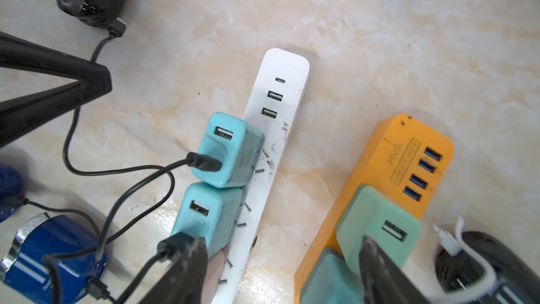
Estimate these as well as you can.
Query: If the frame stays fixed, which way must the picture move to put the orange strip in the centre, left or right?
[a] left
[b] right
Result: [a] left
Query: If the photo were flipped vertically, which side would the orange strip be on, left or right?
[a] right
[b] left
Result: [a] right
